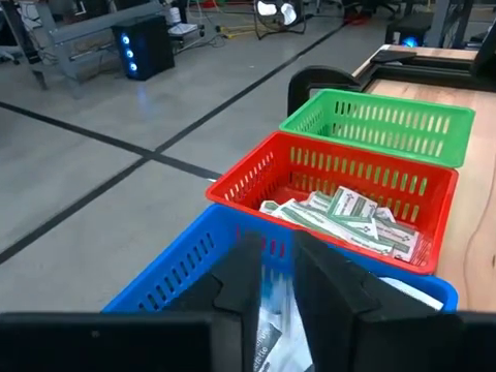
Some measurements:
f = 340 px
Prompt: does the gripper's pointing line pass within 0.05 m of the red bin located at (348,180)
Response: No.

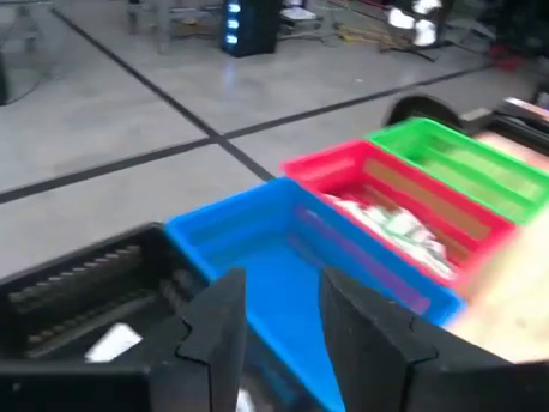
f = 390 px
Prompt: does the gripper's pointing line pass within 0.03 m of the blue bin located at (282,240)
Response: No.

